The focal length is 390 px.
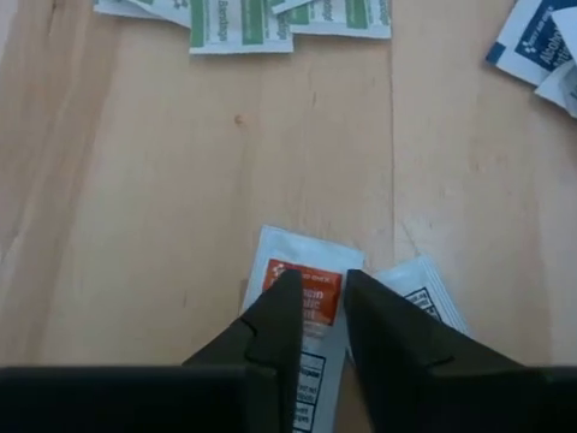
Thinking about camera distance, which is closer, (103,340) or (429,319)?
(429,319)

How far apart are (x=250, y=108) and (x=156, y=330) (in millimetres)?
73

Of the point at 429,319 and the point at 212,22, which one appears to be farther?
the point at 212,22

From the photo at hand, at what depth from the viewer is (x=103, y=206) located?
0.12m

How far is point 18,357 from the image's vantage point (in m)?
0.11

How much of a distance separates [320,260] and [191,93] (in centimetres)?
6.8

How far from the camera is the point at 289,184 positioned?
120 millimetres

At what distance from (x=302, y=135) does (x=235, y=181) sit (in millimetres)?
26

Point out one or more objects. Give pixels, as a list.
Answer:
- red-print packet (309,267)

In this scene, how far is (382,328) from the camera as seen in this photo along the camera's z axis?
0.08 metres

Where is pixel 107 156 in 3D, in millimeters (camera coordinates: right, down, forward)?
(-56, -19, 122)

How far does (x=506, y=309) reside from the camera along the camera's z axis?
0.366 ft

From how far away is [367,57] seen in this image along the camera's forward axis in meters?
0.13

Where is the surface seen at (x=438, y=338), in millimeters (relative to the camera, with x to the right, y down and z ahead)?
(26, 21, 68)

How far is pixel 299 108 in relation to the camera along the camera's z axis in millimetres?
126

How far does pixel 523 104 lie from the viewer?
0.13m

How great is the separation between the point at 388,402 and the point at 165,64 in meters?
0.12

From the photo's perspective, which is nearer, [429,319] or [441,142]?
[429,319]
